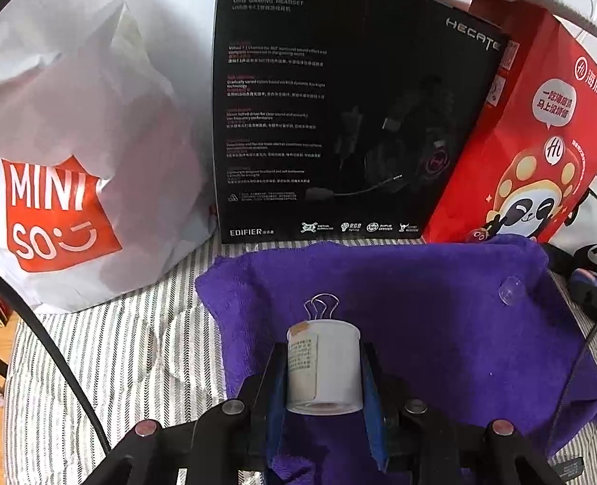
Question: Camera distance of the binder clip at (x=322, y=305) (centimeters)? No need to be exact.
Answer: around 22cm

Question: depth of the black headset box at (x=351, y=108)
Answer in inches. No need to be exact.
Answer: around 7in

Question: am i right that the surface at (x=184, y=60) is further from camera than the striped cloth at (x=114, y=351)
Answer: nope

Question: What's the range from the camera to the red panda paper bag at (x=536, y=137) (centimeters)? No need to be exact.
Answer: around 19cm

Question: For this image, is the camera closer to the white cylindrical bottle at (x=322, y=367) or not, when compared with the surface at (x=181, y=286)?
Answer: yep

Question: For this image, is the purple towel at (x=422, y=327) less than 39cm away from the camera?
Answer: yep

